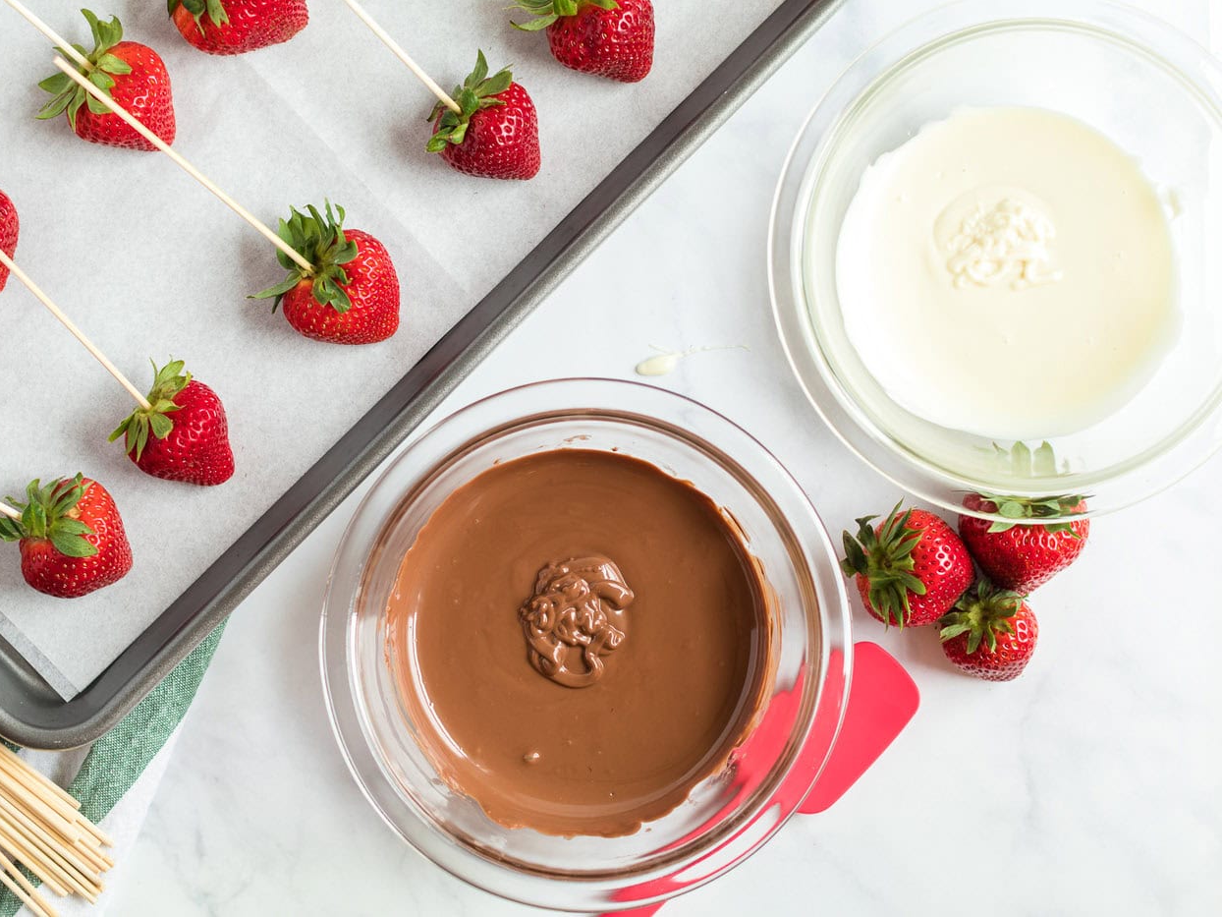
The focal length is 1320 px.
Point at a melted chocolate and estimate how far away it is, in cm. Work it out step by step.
Position in the image: (520, 658)
Edges: (552, 450), (607, 836)
Size in the image = sqrt((607 - 552)^2 + (836 - 450)^2) = 390 px
Actual size ≈ 13.1 cm
Distance from the camera = focal length * actual size / size in the image = 1320 * 13.1 / 390 = 44.3 cm
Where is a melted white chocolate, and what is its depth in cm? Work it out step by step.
Position in the image: (1009, 273)
Edges: (850, 209), (1171, 339)
Size in the image = sqrt((1171 - 850)^2 + (339 - 209)^2) = 346 px
Actual size ≈ 12.2 cm
Distance from the camera = focal length * actual size / size in the image = 1320 * 12.2 / 346 = 46.5 cm
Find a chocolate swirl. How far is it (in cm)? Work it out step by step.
Position in the image: (576, 620)
Edges: (557, 682), (595, 556)
Size in the image = sqrt((595 - 557)^2 + (682 - 556)^2) = 132 px
Actual size ≈ 4.3 cm
Distance from the camera = focal length * actual size / size in the image = 1320 * 4.3 / 132 = 43.0 cm
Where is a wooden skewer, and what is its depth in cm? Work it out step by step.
Position in the image: (184, 164)
Edges: (55, 57), (313, 271)
Size in the image = sqrt((313 - 55)^2 + (271 - 57)^2) = 335 px
Actual size ≈ 10.7 cm
Distance from the camera = focal length * actual size / size in the image = 1320 * 10.7 / 335 = 42.2 cm
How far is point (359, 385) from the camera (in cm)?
44.8
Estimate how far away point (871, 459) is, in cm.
46.5
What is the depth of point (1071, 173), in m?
0.461
